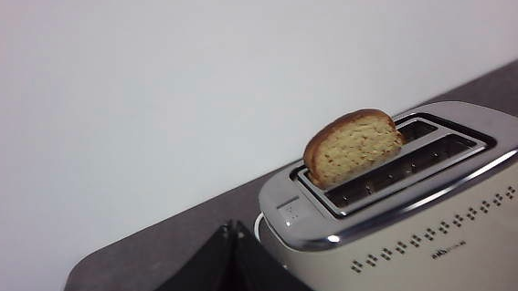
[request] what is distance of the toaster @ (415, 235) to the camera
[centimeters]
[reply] About 35 cm
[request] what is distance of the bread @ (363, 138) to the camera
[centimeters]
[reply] About 43 cm
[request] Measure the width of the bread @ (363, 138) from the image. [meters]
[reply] About 0.06 m
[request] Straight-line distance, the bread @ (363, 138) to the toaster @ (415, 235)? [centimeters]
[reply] About 12 cm
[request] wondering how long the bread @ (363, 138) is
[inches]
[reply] About 4 in
